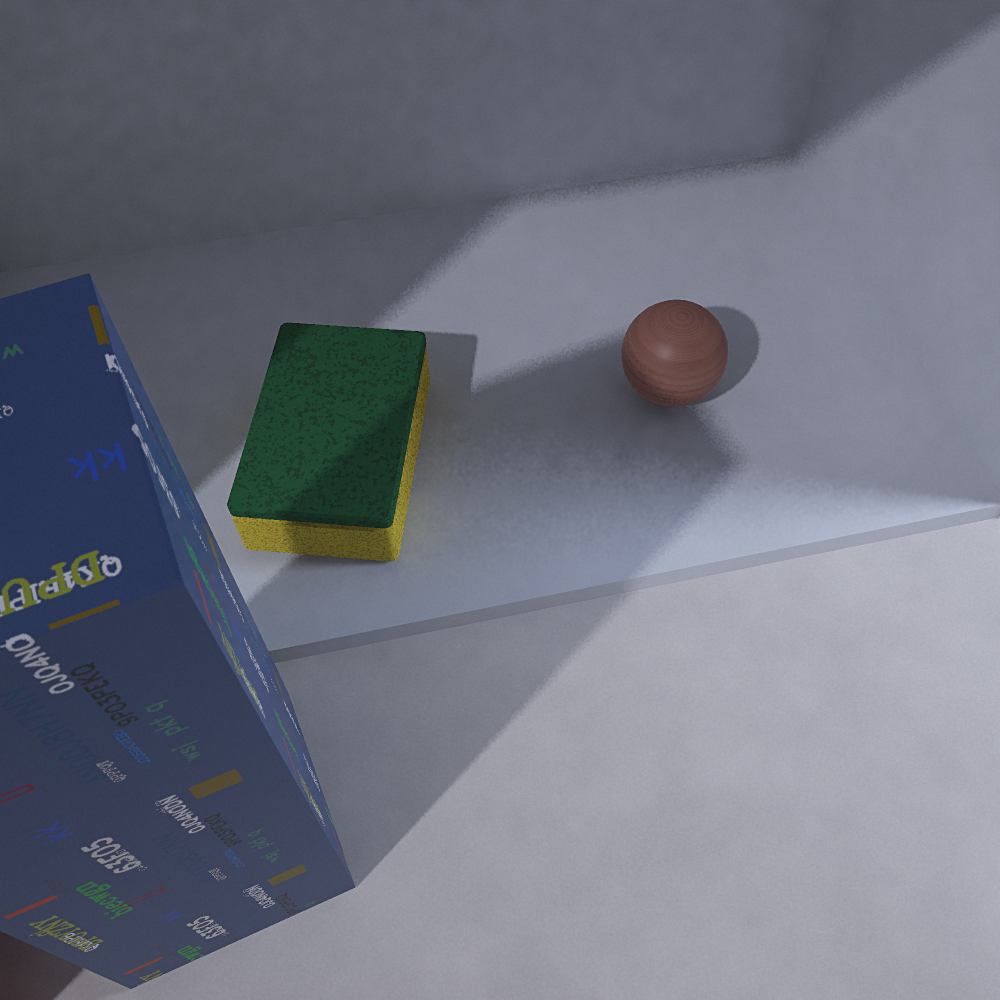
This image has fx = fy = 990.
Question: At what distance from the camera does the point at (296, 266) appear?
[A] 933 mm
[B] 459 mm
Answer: B

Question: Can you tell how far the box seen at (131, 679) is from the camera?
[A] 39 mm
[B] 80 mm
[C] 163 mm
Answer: C

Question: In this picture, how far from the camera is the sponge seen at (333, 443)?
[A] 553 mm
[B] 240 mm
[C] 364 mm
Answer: C

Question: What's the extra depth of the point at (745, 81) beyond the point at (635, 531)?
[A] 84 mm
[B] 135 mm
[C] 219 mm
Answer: A

